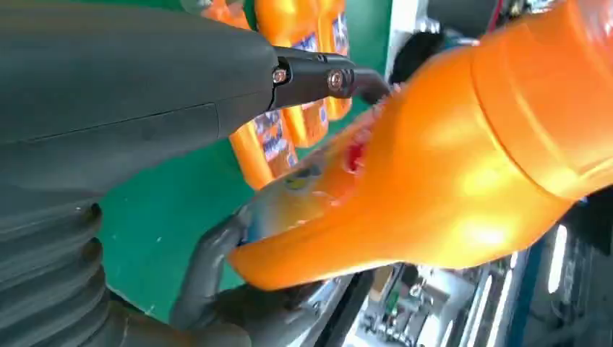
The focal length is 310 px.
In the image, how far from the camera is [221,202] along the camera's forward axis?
440 mm

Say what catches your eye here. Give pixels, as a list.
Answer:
- bottle [433,181]

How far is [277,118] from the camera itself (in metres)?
0.394
